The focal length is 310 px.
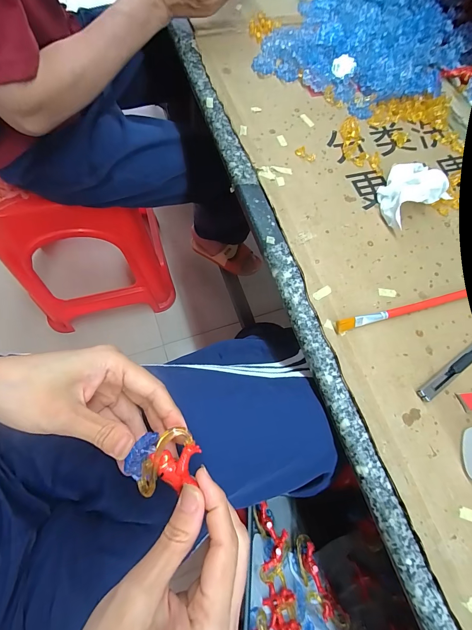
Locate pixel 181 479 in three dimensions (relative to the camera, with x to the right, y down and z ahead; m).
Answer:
(-0.035, 0.105, 0.195)

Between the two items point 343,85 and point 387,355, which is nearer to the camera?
point 387,355

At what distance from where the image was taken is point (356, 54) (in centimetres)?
38.8

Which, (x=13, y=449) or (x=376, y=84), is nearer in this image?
(x=13, y=449)

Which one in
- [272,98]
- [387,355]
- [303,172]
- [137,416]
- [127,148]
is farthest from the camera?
[127,148]

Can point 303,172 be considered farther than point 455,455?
Yes

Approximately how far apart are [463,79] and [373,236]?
0.906 feet

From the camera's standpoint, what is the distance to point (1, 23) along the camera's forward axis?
0.304m

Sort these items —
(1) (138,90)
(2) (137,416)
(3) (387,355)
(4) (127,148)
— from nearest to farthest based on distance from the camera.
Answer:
(2) (137,416)
(3) (387,355)
(4) (127,148)
(1) (138,90)

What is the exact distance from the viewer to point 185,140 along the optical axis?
0.530 meters

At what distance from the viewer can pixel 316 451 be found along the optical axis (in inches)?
10.53

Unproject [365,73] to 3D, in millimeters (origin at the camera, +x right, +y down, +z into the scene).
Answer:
(165, -306, 389)

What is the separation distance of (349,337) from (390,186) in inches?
6.96

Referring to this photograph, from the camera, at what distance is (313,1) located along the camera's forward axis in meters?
0.457

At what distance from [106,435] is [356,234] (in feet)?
0.949

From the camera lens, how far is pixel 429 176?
31.9cm

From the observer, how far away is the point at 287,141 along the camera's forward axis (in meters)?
0.355

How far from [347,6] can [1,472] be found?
680 mm

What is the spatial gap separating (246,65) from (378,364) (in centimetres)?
40.1

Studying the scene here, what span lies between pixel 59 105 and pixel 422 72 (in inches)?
17.86

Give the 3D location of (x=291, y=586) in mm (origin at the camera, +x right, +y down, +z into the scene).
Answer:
(73, 356, 402)

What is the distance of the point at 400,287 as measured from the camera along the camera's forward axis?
0.982 feet

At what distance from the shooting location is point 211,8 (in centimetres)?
38.3
